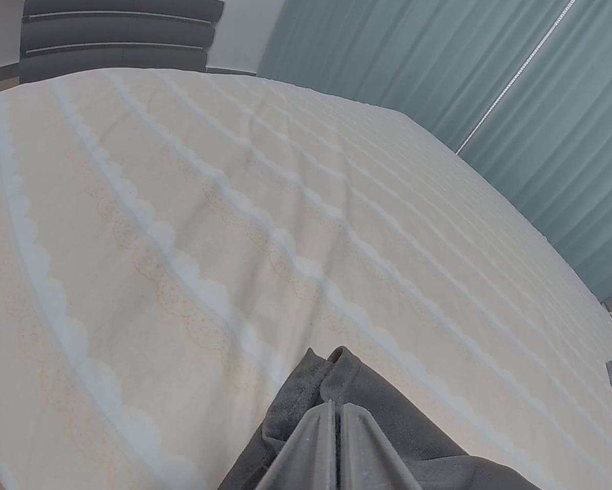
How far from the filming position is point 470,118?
1.20 metres

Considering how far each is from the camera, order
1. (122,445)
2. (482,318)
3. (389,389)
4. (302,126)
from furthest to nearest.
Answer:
(302,126), (482,318), (389,389), (122,445)

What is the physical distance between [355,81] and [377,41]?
0.29 meters

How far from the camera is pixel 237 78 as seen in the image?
488 millimetres

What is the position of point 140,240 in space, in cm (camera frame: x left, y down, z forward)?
(11.1, -0.5, 16.5)

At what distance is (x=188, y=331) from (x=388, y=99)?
1696mm

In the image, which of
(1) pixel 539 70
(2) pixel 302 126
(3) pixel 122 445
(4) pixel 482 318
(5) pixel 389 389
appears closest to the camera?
(3) pixel 122 445

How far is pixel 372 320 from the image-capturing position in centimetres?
19.9

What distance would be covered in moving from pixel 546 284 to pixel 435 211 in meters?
0.38

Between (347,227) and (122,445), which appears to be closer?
(122,445)

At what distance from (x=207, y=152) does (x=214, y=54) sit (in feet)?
6.73

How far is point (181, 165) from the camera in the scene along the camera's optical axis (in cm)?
23.8

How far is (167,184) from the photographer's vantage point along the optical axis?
0.695 feet

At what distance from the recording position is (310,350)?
6.29 inches

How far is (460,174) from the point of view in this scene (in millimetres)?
782

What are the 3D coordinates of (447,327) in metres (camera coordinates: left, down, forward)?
(-0.138, 0.079, 0.228)

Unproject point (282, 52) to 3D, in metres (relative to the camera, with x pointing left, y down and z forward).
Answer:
(0.206, -1.467, 1.813)

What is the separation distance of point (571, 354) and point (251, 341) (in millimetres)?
541

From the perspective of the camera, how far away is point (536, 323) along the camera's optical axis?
12.39 inches

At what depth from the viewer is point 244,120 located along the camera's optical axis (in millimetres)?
360

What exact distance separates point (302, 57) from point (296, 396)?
2153 millimetres

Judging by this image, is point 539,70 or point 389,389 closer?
point 389,389

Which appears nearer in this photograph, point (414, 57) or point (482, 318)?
point (482, 318)
